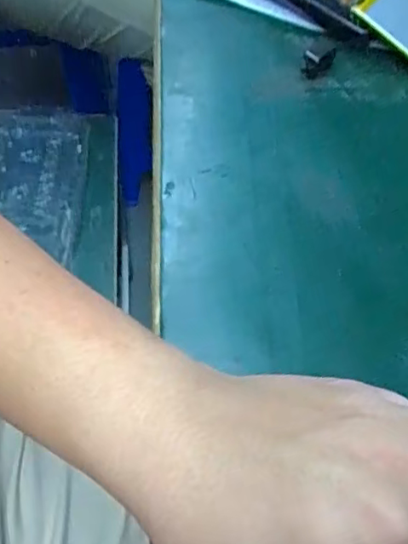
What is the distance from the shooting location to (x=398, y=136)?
34.5cm

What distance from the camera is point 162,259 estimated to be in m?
0.292

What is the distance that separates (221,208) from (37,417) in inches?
5.87

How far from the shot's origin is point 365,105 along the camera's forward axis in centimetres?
35.9

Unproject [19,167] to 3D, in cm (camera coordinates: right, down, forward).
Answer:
(-23.4, -13.3, 73.0)

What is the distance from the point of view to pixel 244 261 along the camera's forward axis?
11.65 inches

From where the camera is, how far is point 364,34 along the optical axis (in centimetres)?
37.8

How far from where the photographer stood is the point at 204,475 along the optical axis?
0.188 meters

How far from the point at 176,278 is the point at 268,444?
0.117m

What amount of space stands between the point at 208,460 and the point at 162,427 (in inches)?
0.76

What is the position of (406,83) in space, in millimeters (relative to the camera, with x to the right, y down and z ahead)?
(132, -123, 364)

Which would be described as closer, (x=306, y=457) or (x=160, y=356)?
(x=306, y=457)

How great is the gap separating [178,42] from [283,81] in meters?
0.076

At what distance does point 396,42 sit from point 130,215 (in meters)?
0.754

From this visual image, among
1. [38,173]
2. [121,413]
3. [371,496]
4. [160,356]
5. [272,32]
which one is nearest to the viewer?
[371,496]

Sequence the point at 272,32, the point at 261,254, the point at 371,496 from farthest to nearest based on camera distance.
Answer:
the point at 272,32 → the point at 261,254 → the point at 371,496

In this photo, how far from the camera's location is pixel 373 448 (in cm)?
19.3

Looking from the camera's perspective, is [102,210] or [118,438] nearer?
[118,438]

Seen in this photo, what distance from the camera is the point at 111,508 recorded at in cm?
43.2

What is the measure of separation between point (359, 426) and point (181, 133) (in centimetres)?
20.1

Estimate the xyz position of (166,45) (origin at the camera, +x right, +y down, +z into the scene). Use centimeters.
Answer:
(-2.5, -14.9, 37.3)

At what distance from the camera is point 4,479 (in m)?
0.397

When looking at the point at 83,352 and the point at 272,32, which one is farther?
the point at 272,32
